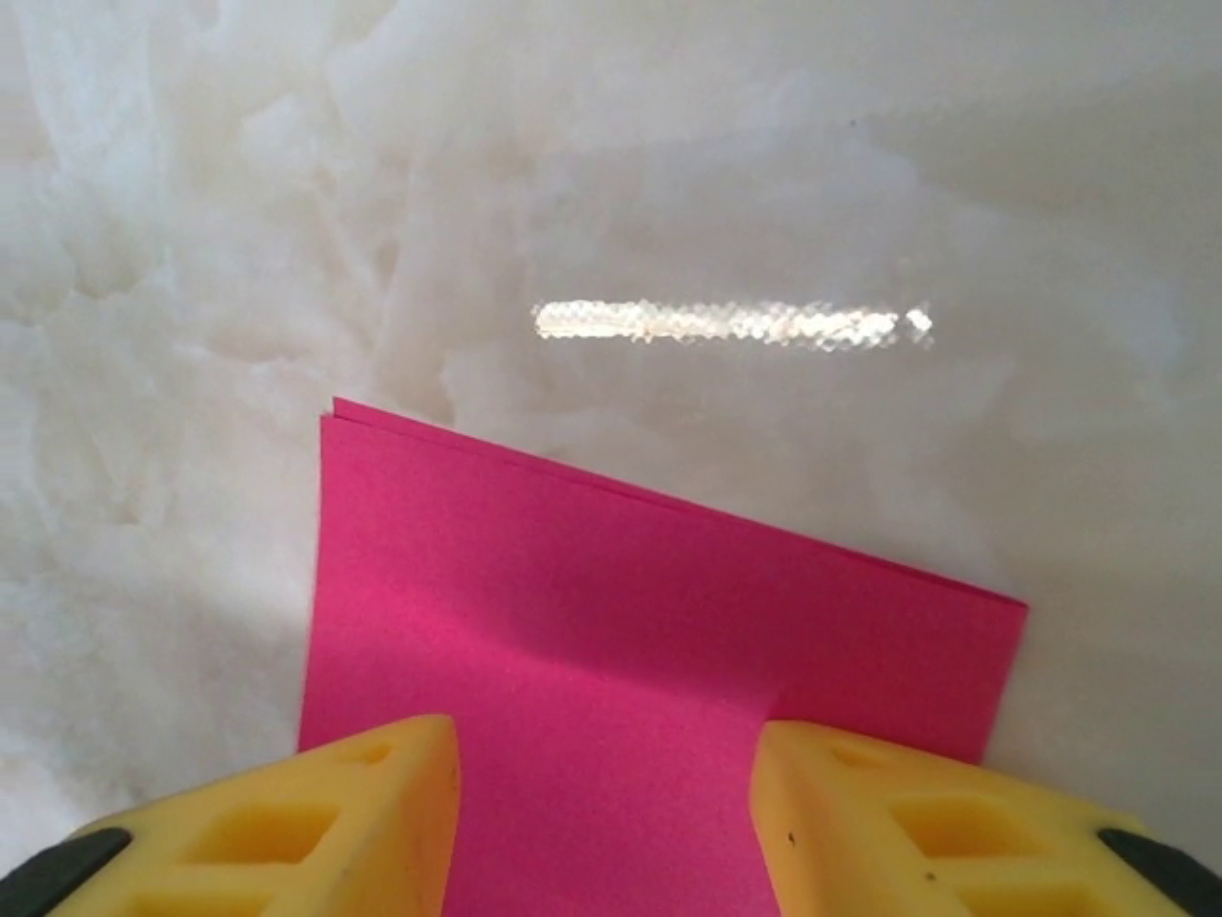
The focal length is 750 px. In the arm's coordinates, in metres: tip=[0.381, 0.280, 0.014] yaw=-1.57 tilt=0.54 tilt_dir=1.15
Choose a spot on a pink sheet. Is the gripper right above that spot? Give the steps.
Pink sheet: pixel (608, 631)
Spot straight below the gripper: (637, 727)
Offset right in the image ~ -0.004 m
Offset up in the image ~ 0.013 m
Image right, in the arm's axes = (cos(yaw), sin(yaw)) = (cos(-1.57), sin(-1.57)) = (0.001, -1.000)
Image up, in the arm's axes = (-sin(yaw), cos(yaw)) = (1.000, 0.001)
Move = offset right * image right + offset up * image up = -0.004 * (0.001, -1.000) + 0.013 * (1.000, 0.001) = (0.013, 0.004) m
Goal = tip + move = (0.381, 0.280) + (0.013, 0.004) = (0.394, 0.284) m
Length of the move = sqrt(0.013**2 + 0.004**2) = 0.014 m
Lined up (within 0.02 m)? 0.014 < 0.02, so yes
